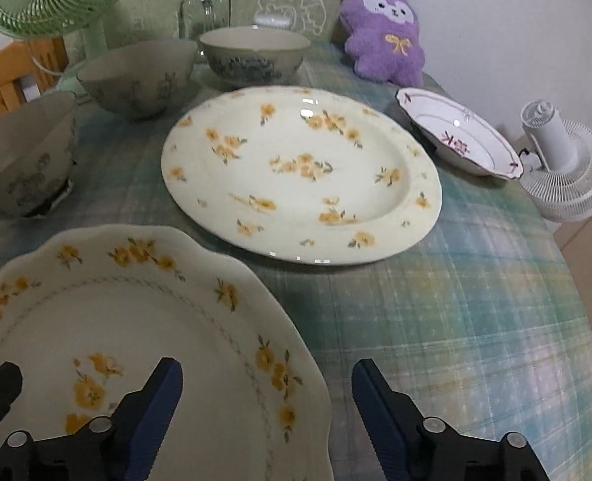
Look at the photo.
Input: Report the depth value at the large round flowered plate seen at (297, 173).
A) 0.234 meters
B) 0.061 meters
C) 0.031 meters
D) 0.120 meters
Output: A
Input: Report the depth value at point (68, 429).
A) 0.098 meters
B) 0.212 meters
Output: A
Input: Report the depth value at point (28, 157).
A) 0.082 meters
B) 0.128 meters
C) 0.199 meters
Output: B
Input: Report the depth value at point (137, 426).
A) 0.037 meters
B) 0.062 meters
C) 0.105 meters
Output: B
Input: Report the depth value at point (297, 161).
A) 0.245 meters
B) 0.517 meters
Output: A
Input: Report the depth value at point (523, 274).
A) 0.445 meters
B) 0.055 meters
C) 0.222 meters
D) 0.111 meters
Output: C
